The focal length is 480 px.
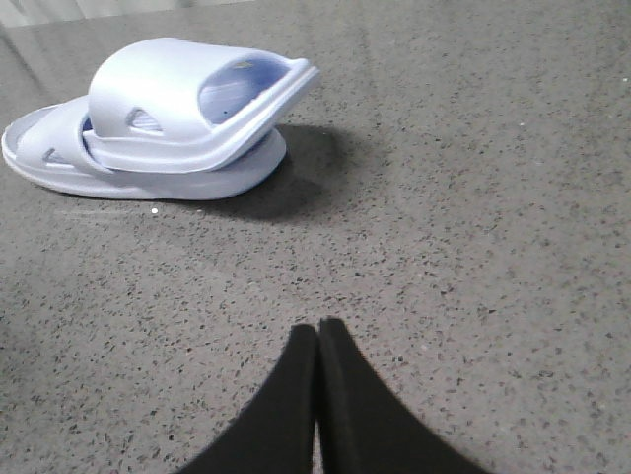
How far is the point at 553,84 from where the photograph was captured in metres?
0.331

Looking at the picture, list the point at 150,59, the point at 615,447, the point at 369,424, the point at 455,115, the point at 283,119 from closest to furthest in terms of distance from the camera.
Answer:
the point at 369,424 → the point at 615,447 → the point at 150,59 → the point at 455,115 → the point at 283,119

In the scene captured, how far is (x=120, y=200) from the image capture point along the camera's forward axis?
0.358m

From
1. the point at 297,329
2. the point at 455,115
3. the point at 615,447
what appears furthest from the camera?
the point at 455,115

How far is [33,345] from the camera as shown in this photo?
0.275 m

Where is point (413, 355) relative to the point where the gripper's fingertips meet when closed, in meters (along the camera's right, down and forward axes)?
(0.041, 0.025, 0.096)

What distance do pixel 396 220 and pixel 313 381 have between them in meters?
0.196

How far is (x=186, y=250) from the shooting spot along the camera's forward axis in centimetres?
30.1

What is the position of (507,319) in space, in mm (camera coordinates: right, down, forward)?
(83, 41, 215)

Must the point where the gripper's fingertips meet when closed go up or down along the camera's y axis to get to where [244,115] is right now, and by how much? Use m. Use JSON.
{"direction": "up", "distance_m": 0.088}

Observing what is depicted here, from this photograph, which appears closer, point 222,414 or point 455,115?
point 222,414

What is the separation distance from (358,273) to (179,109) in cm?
12.7

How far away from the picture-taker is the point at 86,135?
1.056ft

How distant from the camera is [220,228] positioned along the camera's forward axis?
308 mm

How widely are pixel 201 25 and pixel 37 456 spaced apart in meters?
0.510

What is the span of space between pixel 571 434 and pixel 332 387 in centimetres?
13.6

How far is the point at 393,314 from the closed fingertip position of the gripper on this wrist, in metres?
0.119

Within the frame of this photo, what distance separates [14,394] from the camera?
25.3 centimetres

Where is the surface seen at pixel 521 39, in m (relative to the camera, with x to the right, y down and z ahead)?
(0.159, -0.148, 0.385)

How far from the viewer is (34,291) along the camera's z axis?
12.13 inches

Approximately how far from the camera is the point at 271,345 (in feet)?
0.771

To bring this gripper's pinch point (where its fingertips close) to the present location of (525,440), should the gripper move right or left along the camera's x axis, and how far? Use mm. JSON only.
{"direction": "right", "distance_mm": 75}

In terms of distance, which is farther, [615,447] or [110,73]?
[110,73]

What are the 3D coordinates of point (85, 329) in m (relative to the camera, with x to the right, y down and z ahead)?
(-0.132, 0.058, 0.274)

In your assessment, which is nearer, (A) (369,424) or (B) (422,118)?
(A) (369,424)

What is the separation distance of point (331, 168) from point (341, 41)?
0.194 metres
